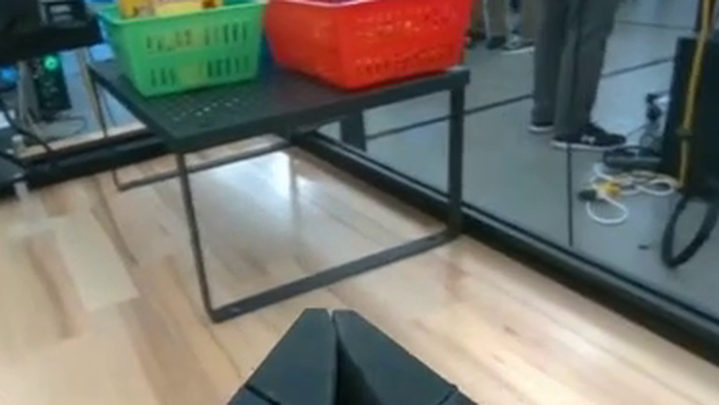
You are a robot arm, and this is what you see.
<question>What distance separates the spot at <557, 311> from the camera?
(A) 235 millimeters
(B) 131 millimeters
(C) 73 millimeters
(D) 422 millimeters</question>
<answer>(D)</answer>
<question>How far is the spot at <384, 247> from me, looking through this camera?
(A) 242 millimeters
(B) 513 millimeters
(C) 1087 millimeters
(D) 2303 millimeters</question>
<answer>(B)</answer>
<question>Find the depth of the spot at <611, 314>.
(A) 210 millimeters
(B) 54 millimeters
(C) 416 millimeters
(D) 106 millimeters</question>
<answer>(C)</answer>
<question>Tell me: the stand at pixel <247, 95> or the spot at <683, 272>, which is nearer the camera?
(A) the spot at <683, 272>
(B) the stand at pixel <247, 95></question>
<answer>(B)</answer>
<question>From where the camera stands, is the spot at <396, 386> or the spot at <692, 206> closer?
(A) the spot at <396, 386>
(B) the spot at <692, 206></question>
<answer>(A)</answer>
<question>What's the 3D distance the spot at <692, 206> to the stand at pixel <247, 95>?
(A) 2259 millimeters
(B) 4670 millimeters</question>
<answer>(A)</answer>
<question>If I'm looking through this camera, how far away is the spot at <692, 204>?
(A) 2342 millimeters
(B) 4063 millimeters</question>
<answer>(A)</answer>
